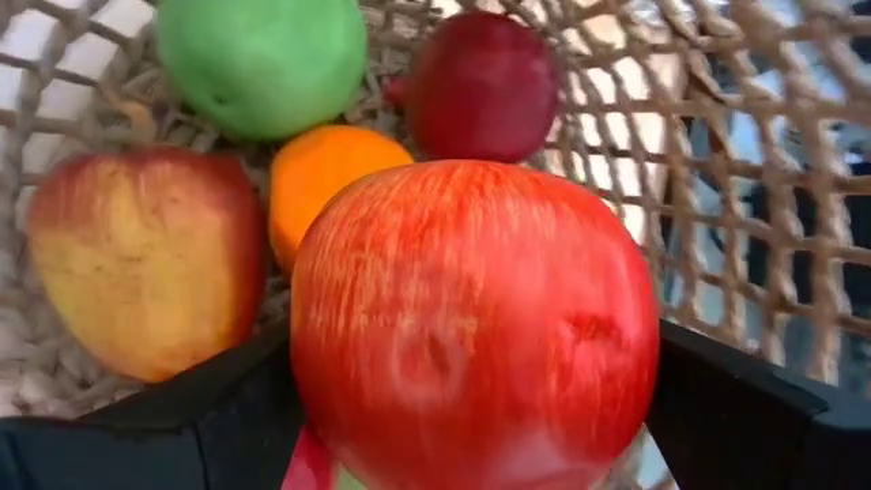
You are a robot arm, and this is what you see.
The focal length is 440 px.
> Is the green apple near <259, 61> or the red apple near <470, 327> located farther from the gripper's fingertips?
The green apple.
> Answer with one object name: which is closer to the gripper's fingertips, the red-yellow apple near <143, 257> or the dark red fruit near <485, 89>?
The red-yellow apple.
